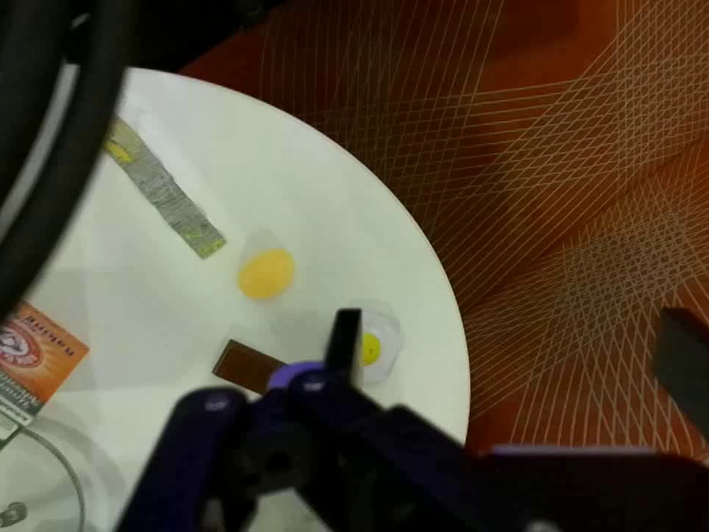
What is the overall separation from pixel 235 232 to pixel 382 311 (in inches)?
5.77

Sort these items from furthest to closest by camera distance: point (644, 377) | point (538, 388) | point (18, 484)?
1. point (538, 388)
2. point (644, 377)
3. point (18, 484)

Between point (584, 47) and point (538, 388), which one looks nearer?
point (538, 388)

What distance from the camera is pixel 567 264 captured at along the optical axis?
0.77 m

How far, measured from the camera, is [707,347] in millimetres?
127

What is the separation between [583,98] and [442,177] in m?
0.25

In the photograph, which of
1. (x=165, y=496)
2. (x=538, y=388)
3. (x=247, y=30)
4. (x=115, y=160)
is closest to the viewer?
(x=165, y=496)

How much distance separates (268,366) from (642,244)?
1.783ft

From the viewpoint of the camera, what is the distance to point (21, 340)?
15.57 inches

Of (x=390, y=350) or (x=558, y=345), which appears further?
(x=558, y=345)

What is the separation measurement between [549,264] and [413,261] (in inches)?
14.94

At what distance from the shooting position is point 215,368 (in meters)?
0.48

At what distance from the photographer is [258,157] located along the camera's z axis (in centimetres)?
45.0

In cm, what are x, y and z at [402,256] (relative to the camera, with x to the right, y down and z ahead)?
(4.4, -0.9, 48.9)

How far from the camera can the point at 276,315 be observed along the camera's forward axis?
0.48 meters

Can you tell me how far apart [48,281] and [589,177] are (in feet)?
2.35

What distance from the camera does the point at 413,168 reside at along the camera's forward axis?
2.507 ft

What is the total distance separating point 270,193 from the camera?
18.05 inches

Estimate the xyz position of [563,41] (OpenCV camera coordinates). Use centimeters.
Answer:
(30.2, -32.6, 76.1)

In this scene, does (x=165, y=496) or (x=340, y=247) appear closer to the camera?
(x=165, y=496)

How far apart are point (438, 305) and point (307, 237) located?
0.14m

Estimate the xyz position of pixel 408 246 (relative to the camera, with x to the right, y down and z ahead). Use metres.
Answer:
(0.049, -0.018, 0.488)

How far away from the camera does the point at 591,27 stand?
76.3 cm
